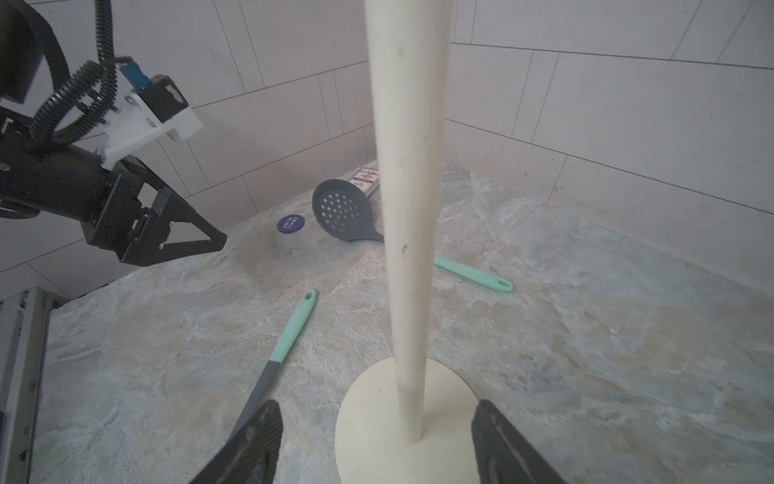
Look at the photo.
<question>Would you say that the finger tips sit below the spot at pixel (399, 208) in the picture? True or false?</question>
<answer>True.</answer>
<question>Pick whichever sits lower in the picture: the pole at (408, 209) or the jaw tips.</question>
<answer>The jaw tips are lower in the picture.</answer>
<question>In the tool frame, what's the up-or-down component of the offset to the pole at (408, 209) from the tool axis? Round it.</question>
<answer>Looking through the wrist camera, the vertical separation between the gripper's forward line and the pole at (408, 209) is 6 centimeters up.</answer>
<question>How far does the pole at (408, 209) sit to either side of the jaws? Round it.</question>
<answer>Measured sideways from the fingers, the position of the pole at (408, 209) is 1 centimeter right.</answer>
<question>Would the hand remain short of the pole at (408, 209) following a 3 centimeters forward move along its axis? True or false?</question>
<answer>false</answer>
